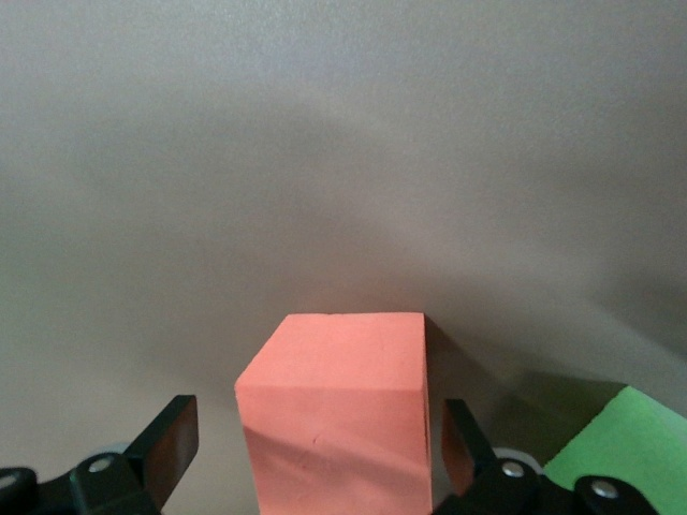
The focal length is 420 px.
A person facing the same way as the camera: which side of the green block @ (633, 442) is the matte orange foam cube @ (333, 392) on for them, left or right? left
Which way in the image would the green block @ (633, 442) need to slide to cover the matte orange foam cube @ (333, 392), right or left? left
